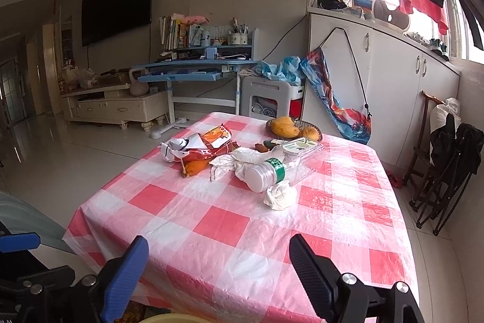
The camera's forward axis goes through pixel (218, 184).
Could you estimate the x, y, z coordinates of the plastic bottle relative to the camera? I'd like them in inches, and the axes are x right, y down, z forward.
(3.0, -0.7, 11.0)
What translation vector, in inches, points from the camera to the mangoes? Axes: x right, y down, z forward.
(6.2, -5.3, 17.8)
